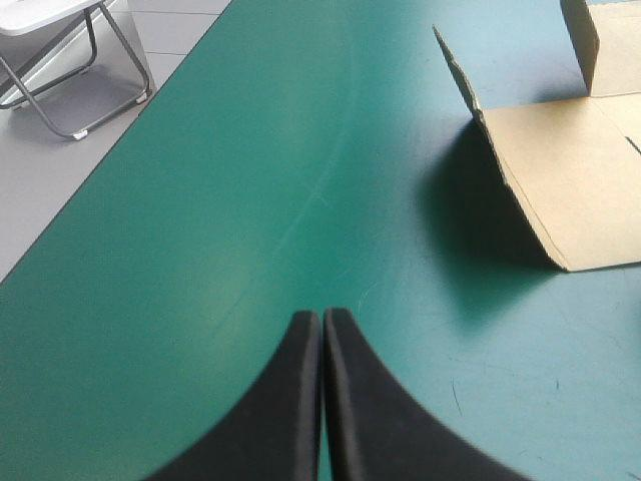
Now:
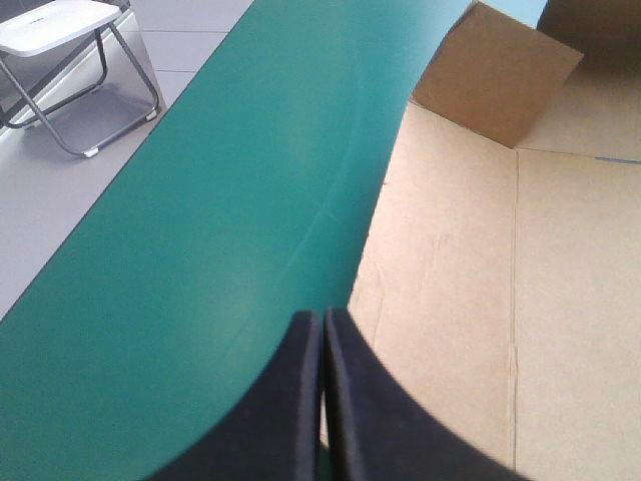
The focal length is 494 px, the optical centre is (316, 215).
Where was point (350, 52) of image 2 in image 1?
[343, 38]
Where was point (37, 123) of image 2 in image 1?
[25, 104]
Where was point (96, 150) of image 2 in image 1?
[85, 133]
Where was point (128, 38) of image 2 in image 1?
[118, 19]
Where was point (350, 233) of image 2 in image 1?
[339, 219]
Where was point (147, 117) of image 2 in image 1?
[137, 100]
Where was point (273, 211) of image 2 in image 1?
[264, 196]
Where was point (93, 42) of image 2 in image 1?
[82, 22]
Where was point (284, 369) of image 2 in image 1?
on the gripper
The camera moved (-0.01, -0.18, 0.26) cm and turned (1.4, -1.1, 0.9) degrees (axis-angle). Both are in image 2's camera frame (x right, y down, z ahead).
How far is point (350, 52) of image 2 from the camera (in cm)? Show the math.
Match in image 1: (343, 38)
Lens distortion: small
Corrected for the turn = (343, 38) rotated by (-1.4, 1.1, -0.9) degrees = (350, 51)
Shift in y = 51 - 52 = -1 px, too small to triangulate
Depth ≈ 52.4 cm
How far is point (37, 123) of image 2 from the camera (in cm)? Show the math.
Match in image 1: (25, 104)
Lens distortion: small
Corrected for the turn = (25, 104) rotated by (-1.4, 1.1, -0.9) degrees = (37, 122)
Shift in y = 122 - 123 = -1 px, too small to triangulate
Depth ≈ 153.7 cm
